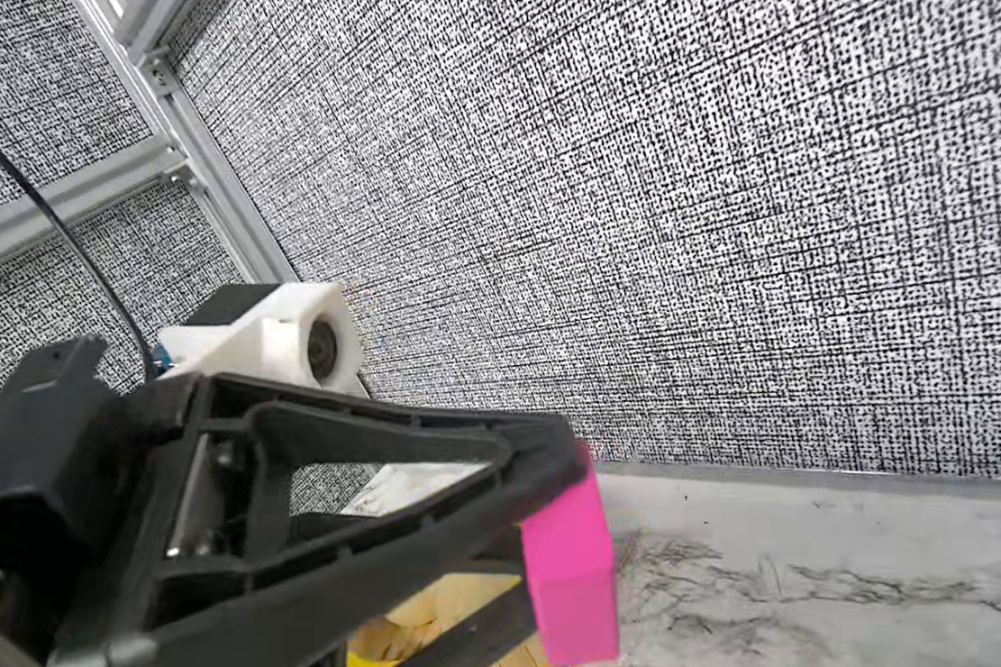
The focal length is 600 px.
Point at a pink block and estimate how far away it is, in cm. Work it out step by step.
Pixel: (565, 535)
Opposite edges: (560, 497), (586, 664)
Apparent size = √((586 − 560)² + (664 − 497)²) = 169 px
Actual size ≈ 3.1 cm
Distance = focal length × actual size ÷ apparent size = 600 × 3.1 ÷ 169 = 11.0 cm
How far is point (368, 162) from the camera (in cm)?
52.8
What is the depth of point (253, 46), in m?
0.524
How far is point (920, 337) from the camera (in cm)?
34.4
